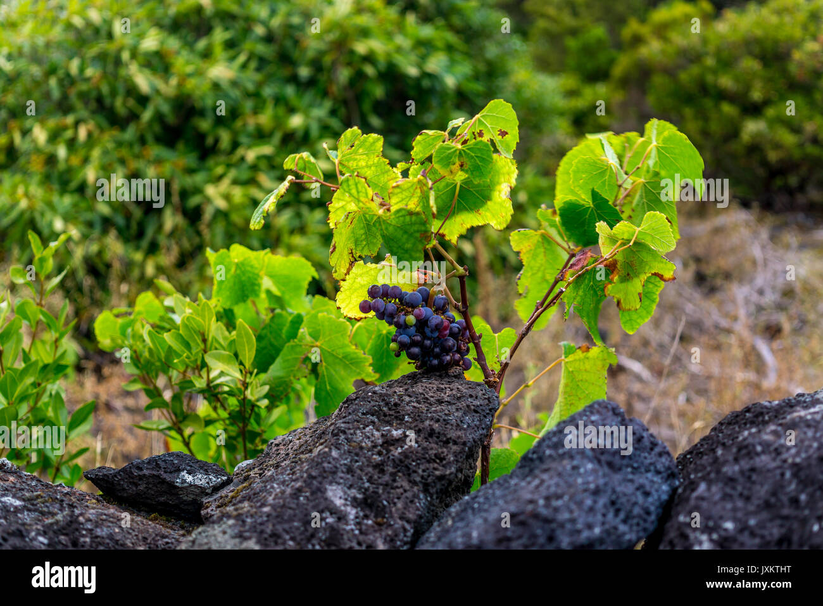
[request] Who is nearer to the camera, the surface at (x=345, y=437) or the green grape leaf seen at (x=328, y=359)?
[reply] the surface at (x=345, y=437)
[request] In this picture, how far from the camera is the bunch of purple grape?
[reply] about 108.0cm
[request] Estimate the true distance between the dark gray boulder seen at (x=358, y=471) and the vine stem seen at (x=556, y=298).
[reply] about 29.1cm
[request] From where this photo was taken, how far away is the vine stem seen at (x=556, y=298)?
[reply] about 112.0cm
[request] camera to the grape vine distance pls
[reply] about 110.2cm
